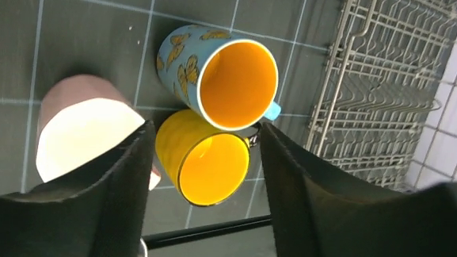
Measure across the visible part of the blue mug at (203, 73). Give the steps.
Physical span ≈ 13.2 cm
Endpoints: (156, 57), (273, 97)
Span in the image = sqrt((273 - 156)^2 + (97 - 57)^2) = 124 px
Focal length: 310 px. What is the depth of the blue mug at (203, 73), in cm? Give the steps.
Distance from the camera = focal length * physical span / span in the image = 310 * 13.2 / 124 = 33.0 cm
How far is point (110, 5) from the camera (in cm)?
31.2
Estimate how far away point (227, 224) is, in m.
0.49
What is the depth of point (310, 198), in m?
0.07
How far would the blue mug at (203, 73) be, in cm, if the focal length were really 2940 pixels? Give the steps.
Distance from the camera = focal length * physical span / span in the image = 2940 * 13.2 / 124 = 313.0 cm
